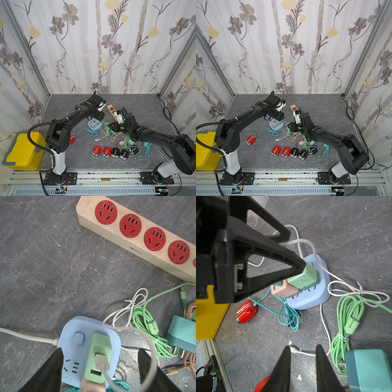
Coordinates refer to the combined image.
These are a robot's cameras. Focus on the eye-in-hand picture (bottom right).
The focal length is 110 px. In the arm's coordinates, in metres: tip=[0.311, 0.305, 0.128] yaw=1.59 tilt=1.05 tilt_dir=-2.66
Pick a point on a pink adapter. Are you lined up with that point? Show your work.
Pink adapter: pixel (285, 290)
Where the gripper would land, going straight down: (341, 349)
Error right in the image ≈ -0.067 m
Error up in the image ≈ 0.085 m
Image right, in the arm's axes = (cos(yaw), sin(yaw)) = (cos(1.59), sin(1.59)) = (-0.019, 1.000)
Image up, in the arm's axes = (-sin(yaw), cos(yaw)) = (-1.000, -0.019)
Move = error right * image right + error up * image up = -0.067 * (-0.019, 1.000) + 0.085 * (-1.000, -0.019) = (-0.084, -0.069) m
Target = tip + move = (0.311, 0.305) + (-0.084, -0.069) = (0.227, 0.236) m
Distance to move = sqrt((-0.084)^2 + (-0.069)^2) = 0.109 m
Lined up (within 0.02 m)? 0.109 >= 0.02, so no
